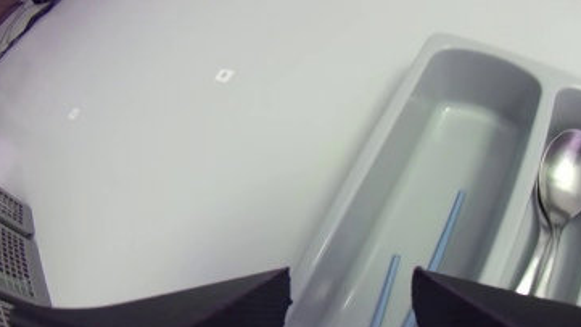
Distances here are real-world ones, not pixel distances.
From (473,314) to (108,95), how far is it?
1.484 ft

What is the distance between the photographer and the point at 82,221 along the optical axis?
318 mm

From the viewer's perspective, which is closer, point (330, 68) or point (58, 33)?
point (330, 68)

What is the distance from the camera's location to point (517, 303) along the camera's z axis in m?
0.066

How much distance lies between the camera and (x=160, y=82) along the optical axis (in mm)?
386

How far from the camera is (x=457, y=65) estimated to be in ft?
0.730

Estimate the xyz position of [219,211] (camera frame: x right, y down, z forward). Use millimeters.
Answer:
(-54, 36, 273)

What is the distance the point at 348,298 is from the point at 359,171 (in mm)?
79

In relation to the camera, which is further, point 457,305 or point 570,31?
point 570,31

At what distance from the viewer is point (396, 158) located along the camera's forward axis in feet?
0.717

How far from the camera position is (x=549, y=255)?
176 mm

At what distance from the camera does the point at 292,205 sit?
10.10 inches

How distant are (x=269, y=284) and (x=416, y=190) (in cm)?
15.5

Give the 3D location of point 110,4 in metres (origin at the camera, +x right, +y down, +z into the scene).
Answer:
(-0.358, -0.303, 0.596)

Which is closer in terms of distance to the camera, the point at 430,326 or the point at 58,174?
the point at 430,326

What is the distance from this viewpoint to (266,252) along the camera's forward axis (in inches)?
9.62

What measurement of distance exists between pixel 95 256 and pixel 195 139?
0.465ft

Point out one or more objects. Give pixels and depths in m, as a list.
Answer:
- spoon (564, 176): 0.180 m
